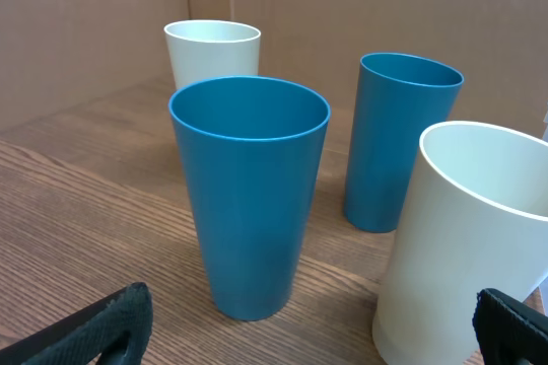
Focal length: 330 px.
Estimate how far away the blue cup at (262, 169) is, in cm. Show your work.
True span: about 16.6 cm
Endpoints: (242, 76), (290, 293)
Span in the image = sqrt((290 - 242)^2 + (293 - 76)^2) = 222 px
Depth = focal length * true span / span in the image = 330 * 16.6 / 222 = 24.7 cm
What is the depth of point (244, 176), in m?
0.17
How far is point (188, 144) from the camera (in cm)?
16.5
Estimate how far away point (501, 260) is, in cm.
14.6
